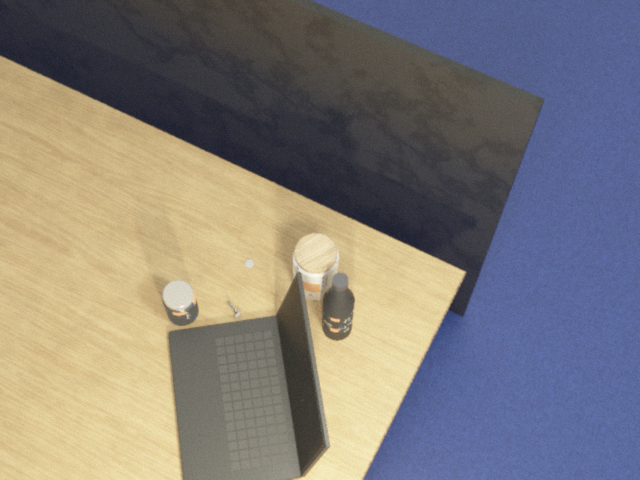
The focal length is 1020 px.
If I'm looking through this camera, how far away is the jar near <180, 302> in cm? 193 centimetres from the camera.
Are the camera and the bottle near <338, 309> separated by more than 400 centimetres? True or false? False
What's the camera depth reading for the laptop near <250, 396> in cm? About 194 centimetres.
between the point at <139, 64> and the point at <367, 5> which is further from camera I'd go with the point at <367, 5>.
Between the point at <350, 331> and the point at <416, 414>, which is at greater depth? The point at <416, 414> is further.
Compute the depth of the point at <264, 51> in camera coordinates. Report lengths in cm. About 208 centimetres from the camera.
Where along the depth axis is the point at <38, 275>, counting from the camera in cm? Depth: 206 centimetres.
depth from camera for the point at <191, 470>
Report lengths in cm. About 188 centimetres from the camera.
